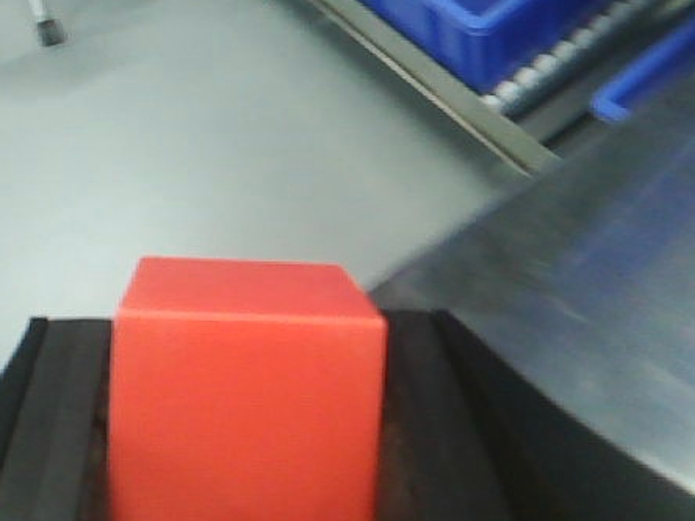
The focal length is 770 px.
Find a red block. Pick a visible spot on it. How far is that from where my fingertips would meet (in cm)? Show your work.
Where the fingertips would meet: at (243, 350), depth ≈ 12.0 cm
Red block: at (246, 390), depth ≈ 9.4 cm
Ahead = object depth - fingertip depth = 9.4 - 12.0 = -2.6 cm
Right of the fingertips ≈ 0.0 cm
Down from the fingertips ≈ -0.2 cm
Total distance = √(ahead² + right² + down²) = √((-2.6)² + 0.0² + (-0.2)²) = 2.6 cm
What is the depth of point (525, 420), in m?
0.09
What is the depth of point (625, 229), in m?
0.34
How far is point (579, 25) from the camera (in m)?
1.11
